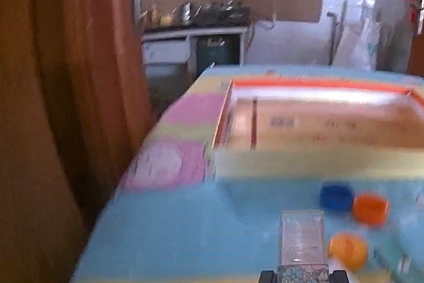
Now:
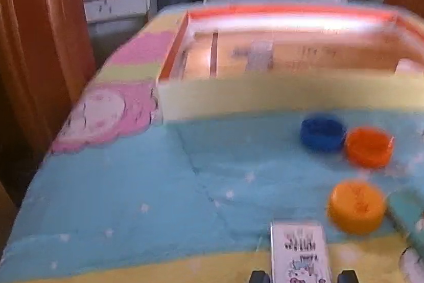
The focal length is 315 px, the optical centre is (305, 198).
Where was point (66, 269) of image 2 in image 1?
[140, 277]
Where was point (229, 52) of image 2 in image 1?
[266, 120]
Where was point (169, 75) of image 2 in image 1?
[219, 142]
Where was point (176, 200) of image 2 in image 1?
[226, 238]
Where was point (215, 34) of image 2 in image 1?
[254, 101]
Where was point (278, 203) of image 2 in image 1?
hidden
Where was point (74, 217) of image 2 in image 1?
[146, 242]
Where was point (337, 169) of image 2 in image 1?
[346, 224]
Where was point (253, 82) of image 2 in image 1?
[286, 154]
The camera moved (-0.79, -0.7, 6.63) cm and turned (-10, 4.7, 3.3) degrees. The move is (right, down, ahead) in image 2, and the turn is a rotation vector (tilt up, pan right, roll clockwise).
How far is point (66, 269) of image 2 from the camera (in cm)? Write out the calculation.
Match in image 1: (140, 277)
Lens distortion: too large to triangulate
Depth by eye ≈ 11.7 cm
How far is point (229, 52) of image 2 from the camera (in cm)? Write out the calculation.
Match in image 1: (266, 120)
Lens distortion: too large to triangulate
Depth by eye ≈ 29.5 cm
